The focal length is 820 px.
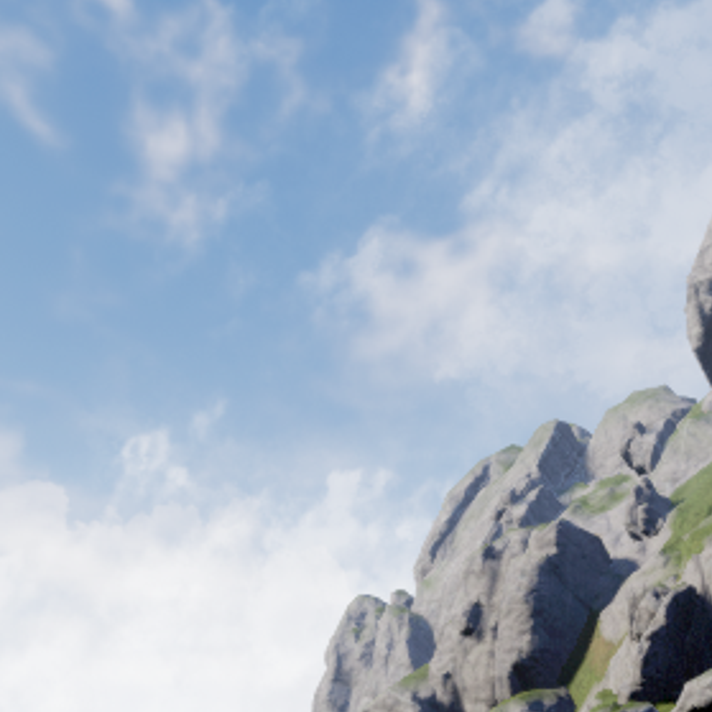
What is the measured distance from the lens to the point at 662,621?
2284 inches

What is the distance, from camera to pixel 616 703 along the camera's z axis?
5239cm

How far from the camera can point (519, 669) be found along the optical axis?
73214mm

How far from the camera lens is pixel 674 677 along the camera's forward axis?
5687 centimetres

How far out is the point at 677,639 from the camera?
5816 cm
